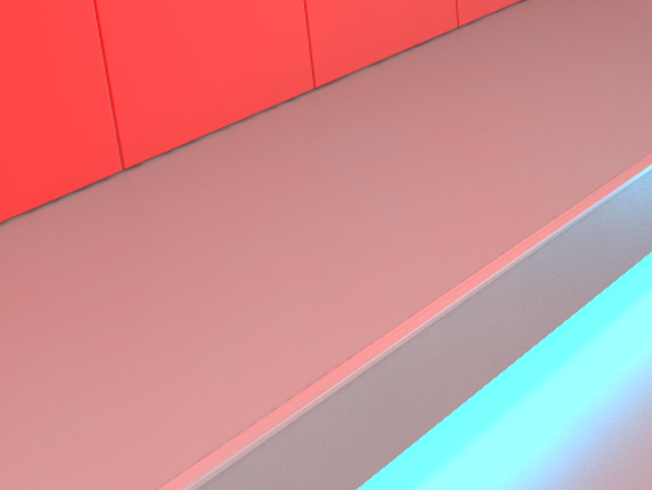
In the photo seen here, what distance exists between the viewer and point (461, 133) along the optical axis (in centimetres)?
238

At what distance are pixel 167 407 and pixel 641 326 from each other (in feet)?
2.94

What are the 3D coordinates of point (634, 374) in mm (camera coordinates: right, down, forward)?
(463, 196, 2031)

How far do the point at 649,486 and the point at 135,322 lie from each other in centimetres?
70

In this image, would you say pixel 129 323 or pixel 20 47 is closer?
pixel 129 323

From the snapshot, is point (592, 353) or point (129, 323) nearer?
point (129, 323)

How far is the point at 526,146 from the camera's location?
2.28m

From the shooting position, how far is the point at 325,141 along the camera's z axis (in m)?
2.41

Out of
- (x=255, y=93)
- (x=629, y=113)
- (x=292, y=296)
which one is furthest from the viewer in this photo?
(x=255, y=93)

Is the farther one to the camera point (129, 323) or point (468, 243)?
point (468, 243)

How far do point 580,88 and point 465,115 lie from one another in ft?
0.81

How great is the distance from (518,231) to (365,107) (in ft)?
2.29

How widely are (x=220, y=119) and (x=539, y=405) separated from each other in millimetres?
872

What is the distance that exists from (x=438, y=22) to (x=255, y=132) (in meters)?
0.68

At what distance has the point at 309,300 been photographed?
1.81 m

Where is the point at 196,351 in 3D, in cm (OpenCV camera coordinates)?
(-16, 13, 171)

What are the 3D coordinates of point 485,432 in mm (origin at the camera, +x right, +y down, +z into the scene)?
(226, 265, 1935)

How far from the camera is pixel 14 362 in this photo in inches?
68.7

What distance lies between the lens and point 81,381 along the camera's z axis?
1.68 metres

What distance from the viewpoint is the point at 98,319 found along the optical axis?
6.02 feet

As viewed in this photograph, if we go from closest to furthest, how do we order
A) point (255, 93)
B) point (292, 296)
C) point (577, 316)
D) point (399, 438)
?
point (399, 438) < point (292, 296) < point (577, 316) < point (255, 93)

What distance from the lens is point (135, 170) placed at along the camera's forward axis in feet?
7.78

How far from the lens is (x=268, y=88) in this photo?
2610mm
